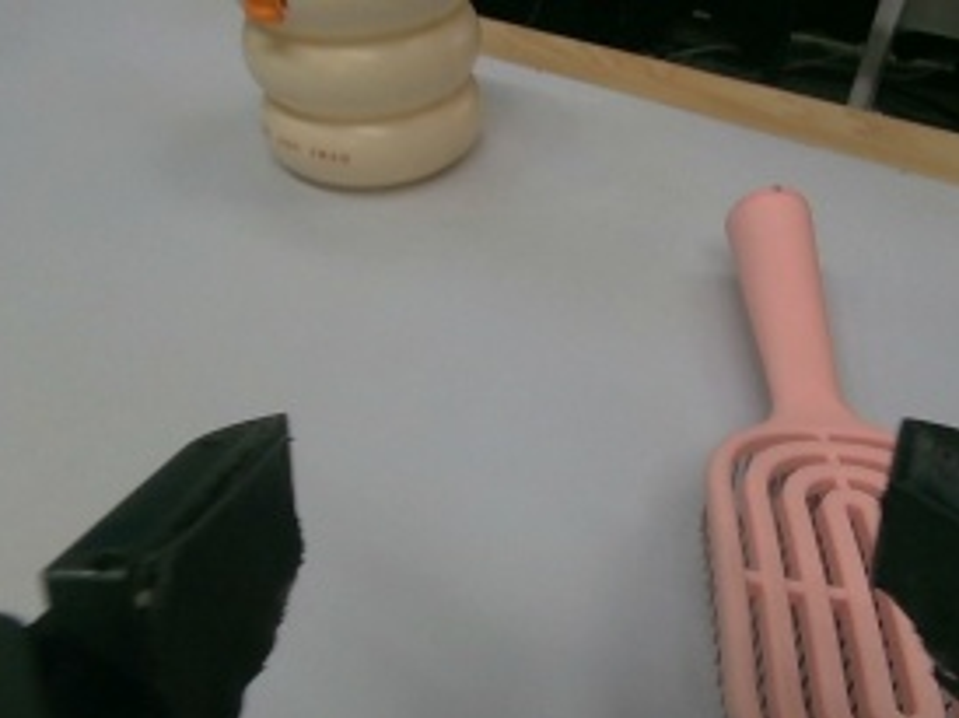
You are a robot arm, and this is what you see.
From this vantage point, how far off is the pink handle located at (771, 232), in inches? About 10.2 in
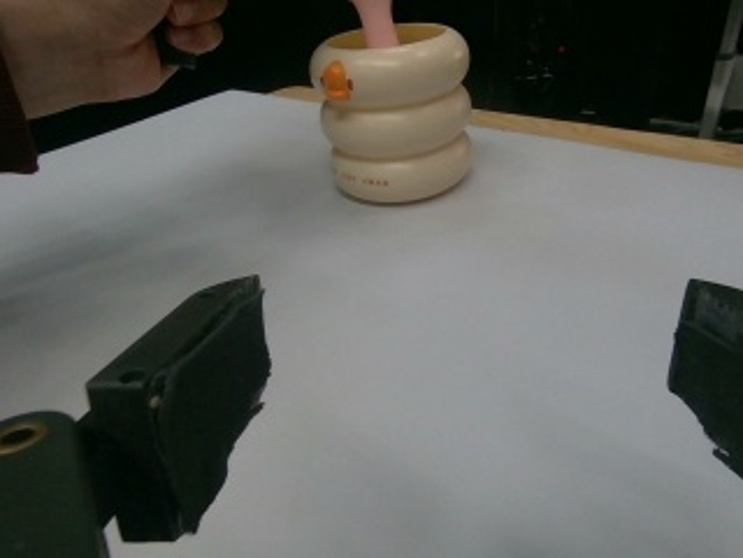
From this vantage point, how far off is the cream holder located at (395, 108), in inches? About 12.0 in
